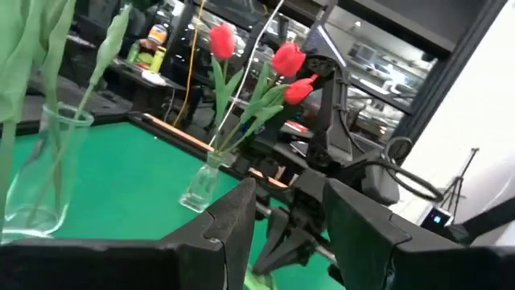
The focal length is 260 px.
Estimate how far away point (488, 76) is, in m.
2.88
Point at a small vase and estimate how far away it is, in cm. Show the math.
Position in the image: (195, 200)
Opposite edges: (190, 208), (222, 156)
Size in the image = √((222 - 190)² + (208 - 156)²) = 61 px
Physical size ≈ 11.8 cm
Depth = focal length · physical size / size in the image = 260 · 11.8 / 61 = 50.3 cm
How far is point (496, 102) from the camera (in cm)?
289.0
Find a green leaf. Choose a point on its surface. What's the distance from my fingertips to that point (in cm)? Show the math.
Where the fingertips would meet: at (284, 193), depth ≈ 11.0 cm
Green leaf: at (261, 84), depth ≈ 40.8 cm
Ahead = object depth - fingertip depth = 40.8 - 11.0 = 29.8 cm
Right of the fingertips ≈ -0.7 cm
Down from the fingertips ≈ -11.7 cm
Total distance = √(ahead² + right² + down²) = √(29.8² + (-0.7)² + (-11.7)²) = 32.0 cm
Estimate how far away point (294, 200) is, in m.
0.36
